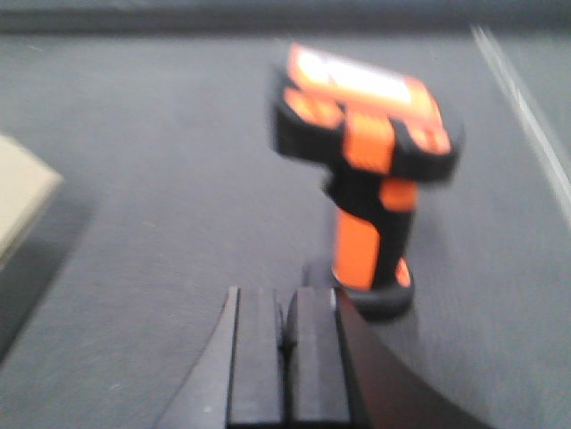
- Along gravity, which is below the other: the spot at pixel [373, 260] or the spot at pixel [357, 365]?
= spot at pixel [373, 260]
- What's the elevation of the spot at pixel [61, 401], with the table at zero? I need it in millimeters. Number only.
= 0
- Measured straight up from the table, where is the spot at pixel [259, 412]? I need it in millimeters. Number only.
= 200
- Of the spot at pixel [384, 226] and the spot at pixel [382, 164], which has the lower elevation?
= spot at pixel [384, 226]
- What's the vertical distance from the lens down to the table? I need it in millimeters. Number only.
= 279
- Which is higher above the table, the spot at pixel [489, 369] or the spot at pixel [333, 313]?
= spot at pixel [333, 313]
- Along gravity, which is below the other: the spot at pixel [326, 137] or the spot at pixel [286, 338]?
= spot at pixel [326, 137]
